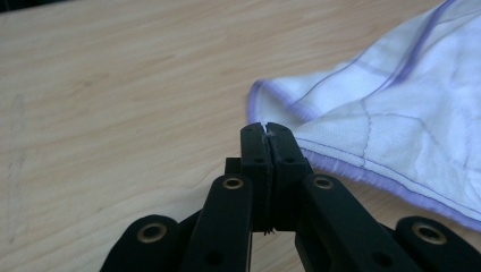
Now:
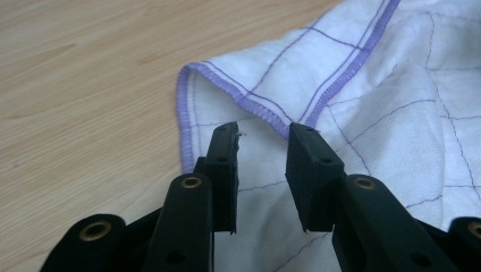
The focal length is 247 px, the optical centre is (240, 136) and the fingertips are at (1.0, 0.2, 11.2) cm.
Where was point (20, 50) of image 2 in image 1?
[137, 55]
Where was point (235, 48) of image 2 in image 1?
[293, 72]
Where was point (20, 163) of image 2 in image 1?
[142, 130]
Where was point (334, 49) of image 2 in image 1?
[372, 77]
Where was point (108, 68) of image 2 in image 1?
[199, 74]
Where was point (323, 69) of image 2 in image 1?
[360, 92]
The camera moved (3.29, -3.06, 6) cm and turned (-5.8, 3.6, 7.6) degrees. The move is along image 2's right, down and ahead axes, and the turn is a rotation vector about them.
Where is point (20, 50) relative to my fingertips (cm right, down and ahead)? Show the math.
Match in image 1: (137, 55)
Lens distortion: small
Without the rotation = (137, 55) rotated by (5.8, -3.6, -7.6) degrees = (102, 40)
Shift in x = 102 - 20 = 82 px
Pixels from centre = 102 - 240 = -138 px
Depth = (focal length * move right - pixels from centre * move ahead) / shift = (247 * 3.29 - (-138) * 6) / 82 = (812.63 - (-828)) / 82 = 1640.63 / 82 = 20.0 cm
Right of the camera ~ -18.0 cm
Down from the camera ~ -7.0 cm
From the fingertips = (right, down, depth) - fingertips = (-18.0, -7.0, 20.0) - (1.0, 0.2, 11.2) = (-19.0, -7.2, 8.8) cm
If I closed now, would that point be between the fingertips? no
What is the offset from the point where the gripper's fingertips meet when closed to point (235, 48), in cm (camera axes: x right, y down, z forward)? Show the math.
Match in image 1: (293, 72)
Lens distortion: small
Without the rotation = (293, 72) rotated by (5.8, -3.6, -7.6) degrees = (268, 40)
Shift in x = 268 - 235 = 33 px
Pixels from centre = 268 - 240 = 28 px
Depth = (focal length * move right - pixels from centre * move ahead) / shift = (247 * 3.29 - 28 * 6) / 33 = (812.63 - 168) / 33 = 644.63 / 33 = 19.5 cm
Right of the camera = (x - centre x) * depth / focal length = (235 - 240) * 19.5 / 247 = -0.4 cm
Down from the camera = (y - centre y) * depth / focal length = (48 - 136) * 19.5 / 247 = -6.9 cm
From the fingertips = (right, down, depth) - fingertips = (-0.4, -6.9, 19.5) - (1.0, 0.2, 11.2) = (-1.4, -7.1, 8.3) cm
If I closed now, would that point be between the fingertips? no
